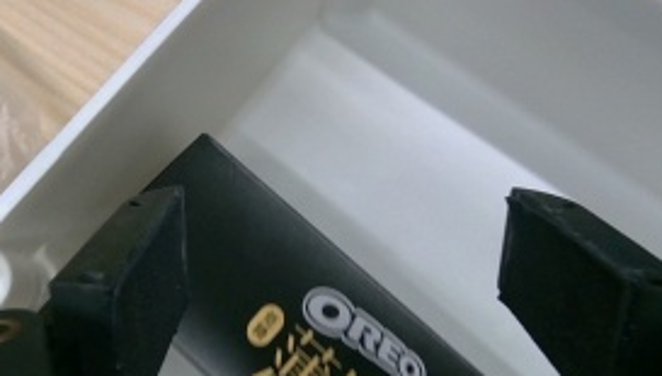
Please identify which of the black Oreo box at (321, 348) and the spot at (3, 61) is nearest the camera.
The black Oreo box at (321, 348).
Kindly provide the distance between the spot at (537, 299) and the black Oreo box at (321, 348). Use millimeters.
81 mm.
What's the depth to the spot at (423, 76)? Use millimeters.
234 mm.
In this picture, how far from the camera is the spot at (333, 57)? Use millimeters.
235 mm.
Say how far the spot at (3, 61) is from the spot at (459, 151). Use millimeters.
199 mm.
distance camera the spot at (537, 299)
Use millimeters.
94 mm.
